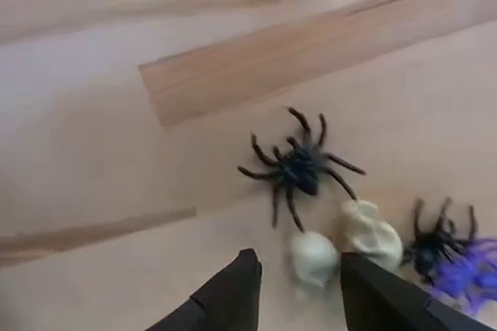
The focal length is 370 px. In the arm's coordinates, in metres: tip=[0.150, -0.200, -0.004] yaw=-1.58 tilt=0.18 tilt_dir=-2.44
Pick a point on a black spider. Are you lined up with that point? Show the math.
Black spider: pixel (296, 170)
Spot straight below the gripper: (302, 263)
Error right in the picture ≈ -0.002 m
Error up in the picture ≈ 0.029 m
Picture right, in the arm's axes = (cos(yaw), sin(yaw)) = (cos(-1.58), sin(-1.58)) = (-0.009, -1.000)
Picture up, in the arm's axes = (-sin(yaw), cos(yaw)) = (1.000, -0.009)
Move = error right × picture right + error up × picture up = -0.002 × (-0.009, -1.000) + 0.029 × (1.000, -0.009) = (0.029, 0.002) m
Goal = tip + move = (0.150, -0.200) + (0.029, 0.002) = (0.179, -0.198) m
Distance to move = √(0.029² + 0.002²) = 0.029 m
Lined up (within 0.02 m)? 0.029 ≥ 0.02, so no
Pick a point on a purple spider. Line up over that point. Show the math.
Purple spider: pixel (490, 273)
Spot straight below the gripper: (302, 263)
Error right in the picture ≈ 0.070 m
Error up in the picture ≈ -0.014 m
Picture right, in the arm's axes = (cos(yaw), sin(yaw)) = (cos(-1.58), sin(-1.58)) = (-0.009, -1.000)
Picture up, in the arm's axes = (-sin(yaw), cos(yaw)) = (1.000, -0.009)
Move = error right × picture right + error up × picture up = 0.070 × (-0.009, -1.000) + (-0.014) × (1.000, -0.009) = (-0.015, -0.070) m
Goal = tip + move = (0.150, -0.200) + (-0.015, -0.070) = (0.135, -0.270) m
Distance to move = √((-0.015)² + (-0.070)²) = 0.072 m
Lined up before moving (within 0.02 m)? 0.072 ≥ 0.02, so no
